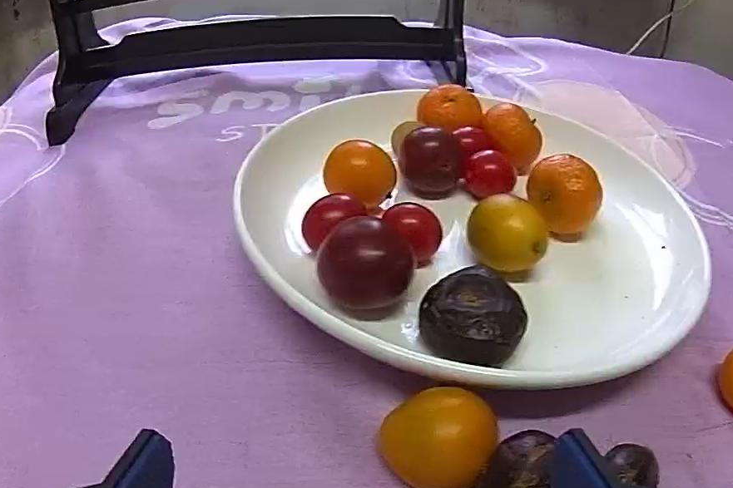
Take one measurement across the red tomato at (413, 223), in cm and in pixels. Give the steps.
Physical size ≈ 2.8 cm
Edge pixels: (398, 204), (435, 252)
Size in pixels = √((435 - 398)² + (252 - 204)²) = 61 px
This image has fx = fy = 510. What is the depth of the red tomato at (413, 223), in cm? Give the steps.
Depth = focal length · physical size / size in pixels = 510 · 2.8 / 61 = 23.4 cm
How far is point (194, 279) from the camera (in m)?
0.245
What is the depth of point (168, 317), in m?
0.228
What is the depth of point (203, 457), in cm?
18.0
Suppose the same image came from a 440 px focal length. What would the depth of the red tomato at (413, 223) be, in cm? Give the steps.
Depth = focal length · physical size / size in pixels = 440 · 2.8 / 61 = 20.2 cm
